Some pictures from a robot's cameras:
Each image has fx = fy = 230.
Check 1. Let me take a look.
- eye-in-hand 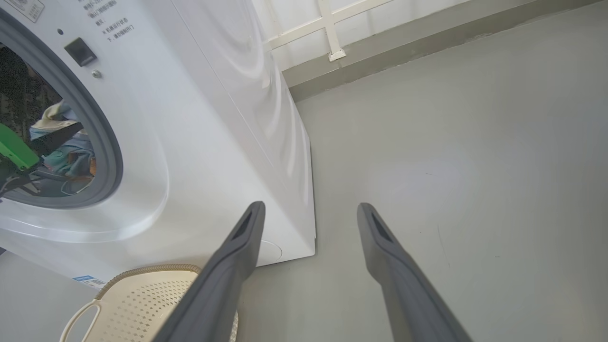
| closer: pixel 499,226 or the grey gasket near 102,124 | the grey gasket near 102,124 |
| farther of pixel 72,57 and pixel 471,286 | pixel 471,286 |
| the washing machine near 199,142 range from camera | 10.0 in |
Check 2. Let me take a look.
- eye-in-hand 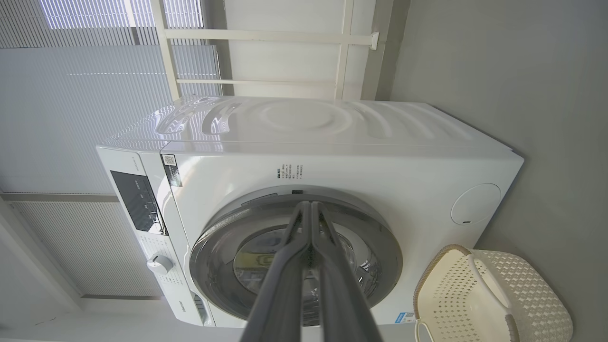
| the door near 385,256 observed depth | 17.4 in |
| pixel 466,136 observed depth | 18.6 in |
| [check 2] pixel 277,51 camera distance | 40.4 in |
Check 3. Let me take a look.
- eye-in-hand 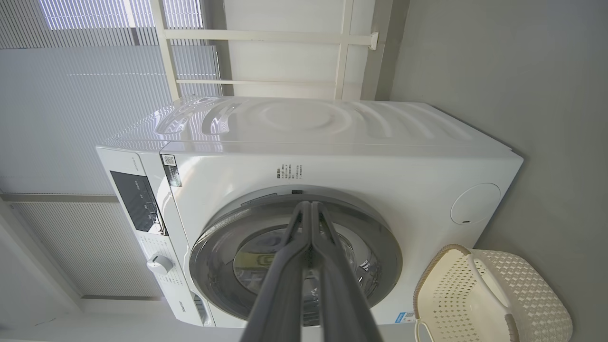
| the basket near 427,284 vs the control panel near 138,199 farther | the basket |
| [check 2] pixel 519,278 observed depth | 14.0 in |
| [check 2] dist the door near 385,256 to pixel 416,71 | 26.9 in |
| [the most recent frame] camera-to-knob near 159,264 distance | 20.0 in |
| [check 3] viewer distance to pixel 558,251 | 14.5 in |
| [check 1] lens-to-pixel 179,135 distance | 9.8 in |
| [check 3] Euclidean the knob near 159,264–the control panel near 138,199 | 6.8 in |
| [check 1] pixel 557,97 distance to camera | 19.6 in |
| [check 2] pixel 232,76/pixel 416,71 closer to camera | pixel 416,71 |
